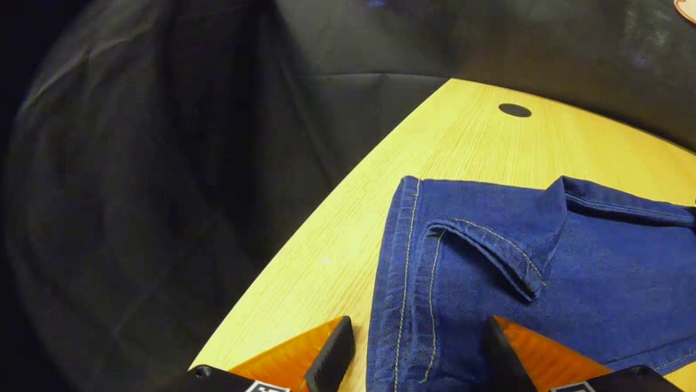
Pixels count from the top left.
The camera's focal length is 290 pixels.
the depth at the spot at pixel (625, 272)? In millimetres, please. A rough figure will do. roughly 121 millimeters
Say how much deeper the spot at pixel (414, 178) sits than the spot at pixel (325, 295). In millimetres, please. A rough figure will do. roughly 75 millimeters
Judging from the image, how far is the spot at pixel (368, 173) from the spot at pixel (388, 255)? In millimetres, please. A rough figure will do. roughly 110 millimeters
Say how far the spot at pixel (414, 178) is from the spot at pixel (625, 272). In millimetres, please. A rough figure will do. roughly 197 millimeters
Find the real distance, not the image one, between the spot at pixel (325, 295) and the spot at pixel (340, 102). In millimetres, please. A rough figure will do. roughly 534 millimeters
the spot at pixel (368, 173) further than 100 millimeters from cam yes
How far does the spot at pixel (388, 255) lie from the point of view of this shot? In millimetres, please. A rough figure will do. roughly 175 millimeters
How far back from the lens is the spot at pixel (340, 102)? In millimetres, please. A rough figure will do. roughly 602 millimeters
